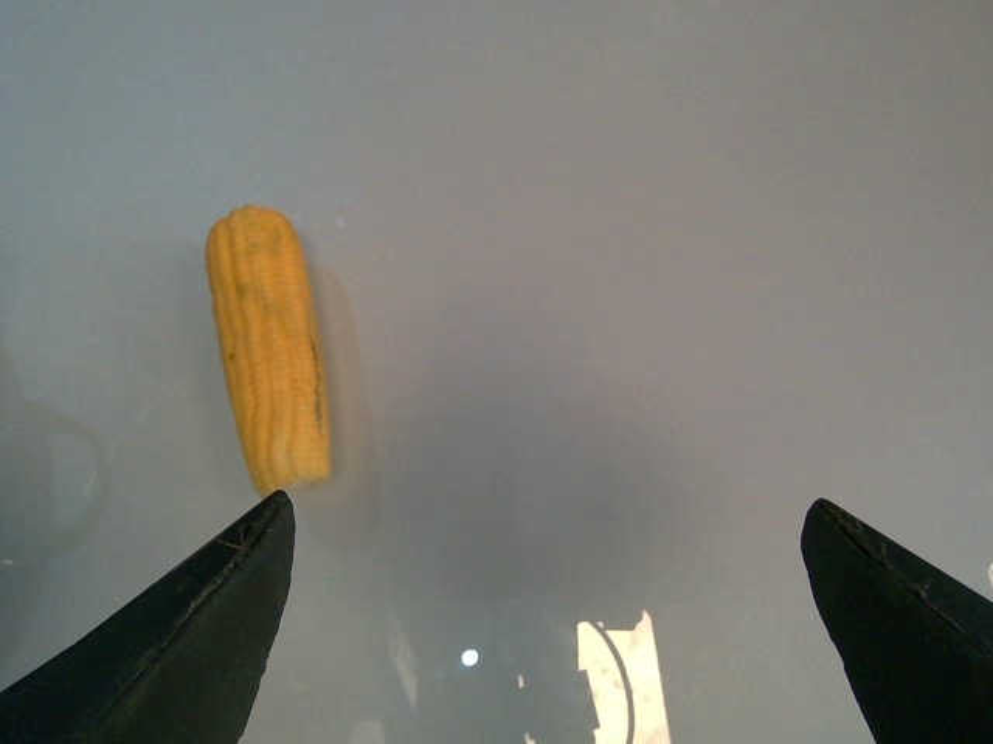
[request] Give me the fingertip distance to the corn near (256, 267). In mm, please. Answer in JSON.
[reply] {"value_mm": 235}
